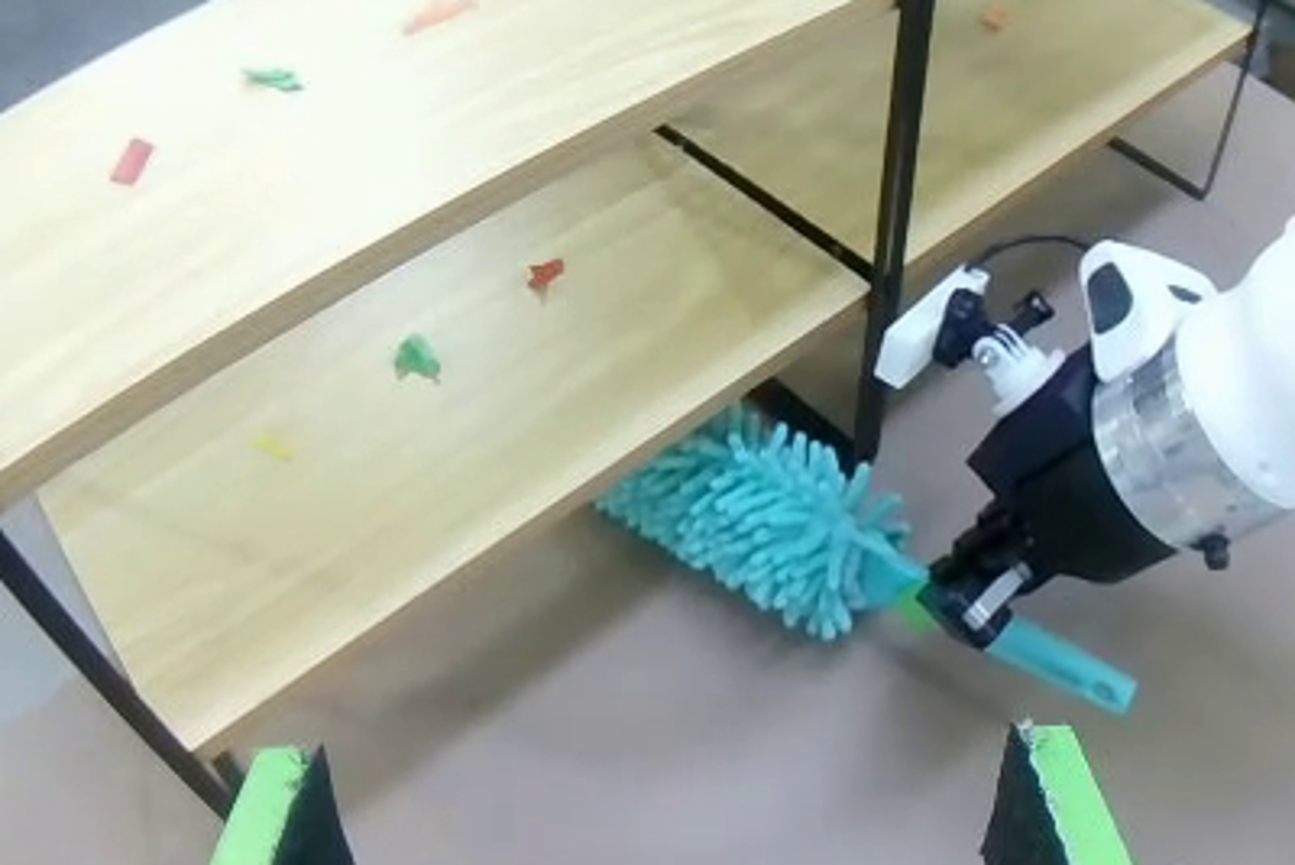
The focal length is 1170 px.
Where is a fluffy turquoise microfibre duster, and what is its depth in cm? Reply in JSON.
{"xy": [755, 507], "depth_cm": 59.8}
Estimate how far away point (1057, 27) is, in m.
0.730
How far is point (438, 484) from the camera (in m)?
0.525
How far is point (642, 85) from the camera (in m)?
0.400
